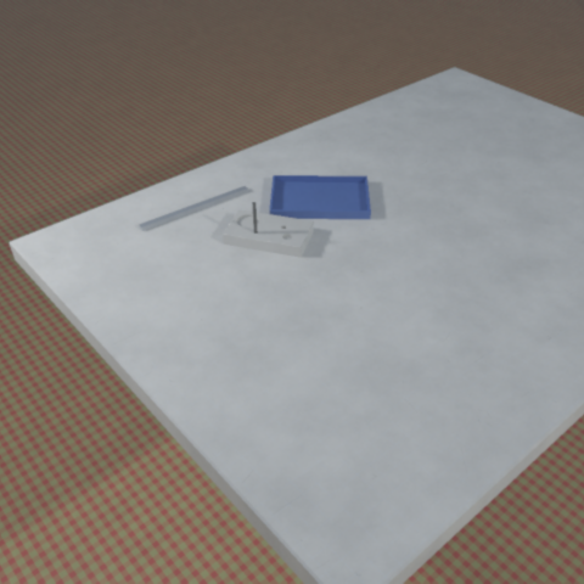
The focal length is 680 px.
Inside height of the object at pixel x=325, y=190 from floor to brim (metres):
0.009
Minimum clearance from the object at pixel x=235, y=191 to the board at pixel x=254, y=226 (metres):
0.049
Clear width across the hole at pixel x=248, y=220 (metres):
0.028
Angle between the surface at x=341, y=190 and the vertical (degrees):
90
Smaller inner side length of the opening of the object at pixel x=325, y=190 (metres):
0.084
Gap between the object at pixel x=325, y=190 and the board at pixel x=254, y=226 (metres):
0.012
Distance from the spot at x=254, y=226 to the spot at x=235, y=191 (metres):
0.119
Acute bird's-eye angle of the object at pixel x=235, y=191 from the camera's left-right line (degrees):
35
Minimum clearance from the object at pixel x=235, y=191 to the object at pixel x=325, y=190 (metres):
0.033
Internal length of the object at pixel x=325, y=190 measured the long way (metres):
0.125
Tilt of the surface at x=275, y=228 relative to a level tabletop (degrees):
1
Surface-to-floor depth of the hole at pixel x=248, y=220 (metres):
0.003
